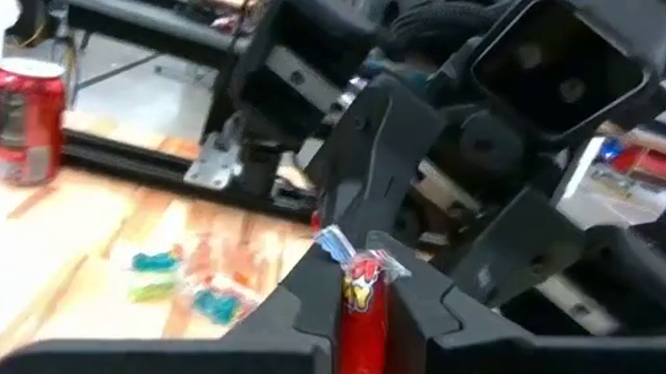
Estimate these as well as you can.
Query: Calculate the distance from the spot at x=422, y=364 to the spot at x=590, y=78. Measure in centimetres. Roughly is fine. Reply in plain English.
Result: The straight-line distance between the spot at x=422, y=364 and the spot at x=590, y=78 is 12 centimetres.
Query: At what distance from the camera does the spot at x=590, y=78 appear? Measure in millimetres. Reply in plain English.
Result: Seen from the camera, the spot at x=590, y=78 lies at a depth of 142 millimetres.
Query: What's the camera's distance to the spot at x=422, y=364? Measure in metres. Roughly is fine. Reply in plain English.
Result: The spot at x=422, y=364 has a depth from the camera of 0.07 metres.
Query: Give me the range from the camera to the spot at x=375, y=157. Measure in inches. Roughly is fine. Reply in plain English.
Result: The distance between the lens and the spot at x=375, y=157 is 5 inches.
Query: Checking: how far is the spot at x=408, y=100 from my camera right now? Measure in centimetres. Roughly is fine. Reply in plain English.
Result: The camera sees the spot at x=408, y=100 at a depth of 14 centimetres.
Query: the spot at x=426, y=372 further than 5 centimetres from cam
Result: yep
